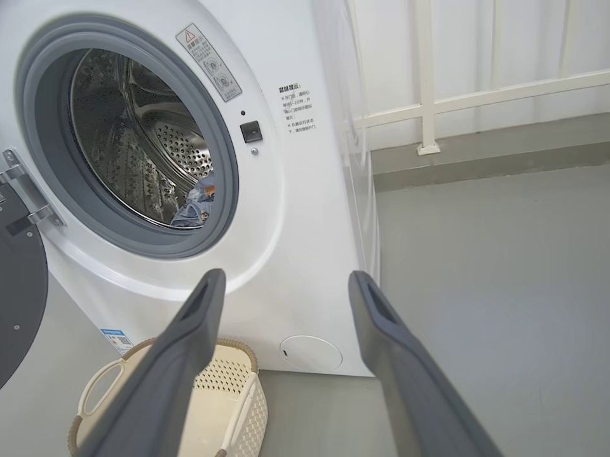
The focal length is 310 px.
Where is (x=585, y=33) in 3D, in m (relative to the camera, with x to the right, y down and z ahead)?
(0.797, -0.554, 0.889)

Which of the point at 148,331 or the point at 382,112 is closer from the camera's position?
the point at 148,331

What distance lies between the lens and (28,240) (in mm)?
456

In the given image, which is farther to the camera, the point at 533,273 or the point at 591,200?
the point at 591,200

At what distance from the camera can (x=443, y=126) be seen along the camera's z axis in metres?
1.143

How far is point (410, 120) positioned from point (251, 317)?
0.917 m

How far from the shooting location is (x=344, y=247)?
0.399 m

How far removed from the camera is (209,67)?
321mm

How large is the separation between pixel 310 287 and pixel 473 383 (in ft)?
1.047

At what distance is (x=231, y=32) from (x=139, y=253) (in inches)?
15.40

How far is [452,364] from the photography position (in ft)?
1.809

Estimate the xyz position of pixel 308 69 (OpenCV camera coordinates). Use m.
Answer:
(0.003, -0.150, 0.290)

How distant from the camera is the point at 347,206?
1.202ft

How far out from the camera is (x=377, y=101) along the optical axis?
1067mm

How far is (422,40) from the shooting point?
92.7cm

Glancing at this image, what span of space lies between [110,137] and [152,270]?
0.297m

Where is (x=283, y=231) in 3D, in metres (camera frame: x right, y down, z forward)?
(-0.028, 0.003, 0.400)

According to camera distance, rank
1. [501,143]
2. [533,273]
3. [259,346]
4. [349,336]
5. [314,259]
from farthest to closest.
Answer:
[501,143]
[533,273]
[259,346]
[349,336]
[314,259]

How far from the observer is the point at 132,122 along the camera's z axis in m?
0.687

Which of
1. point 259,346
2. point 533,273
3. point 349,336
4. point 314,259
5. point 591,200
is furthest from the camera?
point 591,200

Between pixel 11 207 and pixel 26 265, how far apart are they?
0.095m

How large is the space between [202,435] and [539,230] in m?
0.865

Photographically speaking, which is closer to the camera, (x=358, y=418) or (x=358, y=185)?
(x=358, y=185)
